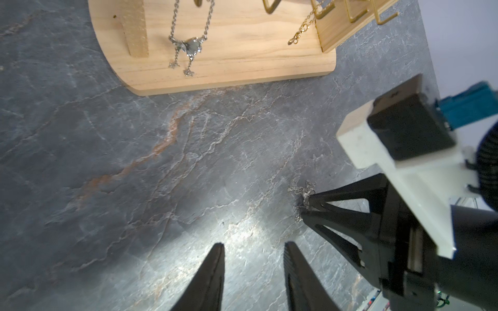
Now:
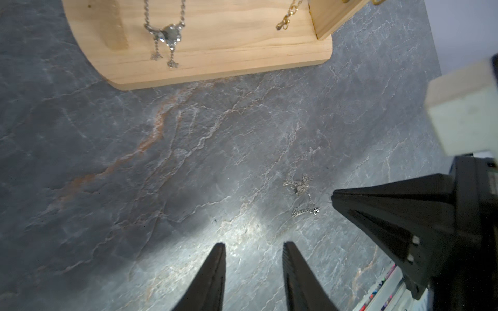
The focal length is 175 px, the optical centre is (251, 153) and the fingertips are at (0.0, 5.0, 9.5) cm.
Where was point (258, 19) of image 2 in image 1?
[268, 32]
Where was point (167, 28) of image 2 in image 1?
[190, 40]
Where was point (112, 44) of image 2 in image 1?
[135, 52]
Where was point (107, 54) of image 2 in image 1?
[128, 62]
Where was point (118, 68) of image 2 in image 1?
[138, 75]
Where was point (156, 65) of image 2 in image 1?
[173, 73]
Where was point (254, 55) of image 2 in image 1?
[264, 66]
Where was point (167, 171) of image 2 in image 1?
[179, 173]
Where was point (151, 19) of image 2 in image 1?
[175, 32]
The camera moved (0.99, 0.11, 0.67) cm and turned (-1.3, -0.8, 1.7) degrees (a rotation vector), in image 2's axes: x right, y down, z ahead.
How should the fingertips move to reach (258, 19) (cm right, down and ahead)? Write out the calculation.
Same point in image 1: (268, 32)
Lens distortion: small
Without the rotation = (268, 32) rotated by (1.3, 0.8, -1.7) degrees = (267, 25)
Disparity in x = 267 - 258 = 9 px, too small to triangulate
Depth ≈ 17.9 cm
Right of the camera ≈ 0.7 cm
Down from the camera ≈ -12.8 cm
Offset = (right, down, depth) - fingertips = (0.7, -12.8, 17.9) - (0.0, 5.0, 9.5) = (0.7, -17.8, 8.4) cm
Between the fingers? no
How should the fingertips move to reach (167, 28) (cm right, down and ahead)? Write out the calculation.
Same point in image 1: (190, 40)
Lens distortion: small
Without the rotation = (190, 40) rotated by (1.3, 0.8, -1.7) degrees = (188, 37)
Disparity in x = 188 - 167 = 21 px
Pixels from centre = 188 - 251 = -63 px
Depth = (focal length × move right - pixels from centre × move ahead) / disparity = (175 × 0.99 - (-63) × 0.67) / 21 = (173.25 - (-42.21)) / 21 = 215.46 / 21 = 10.3 cm
Right of the camera ≈ -4.9 cm
Down from the camera ≈ -6.9 cm
Offset = (right, down, depth) - fingertips = (-4.9, -6.9, 10.3) - (0.0, 5.0, 9.5) = (-4.9, -11.9, 0.8) cm
Between the fingers? no
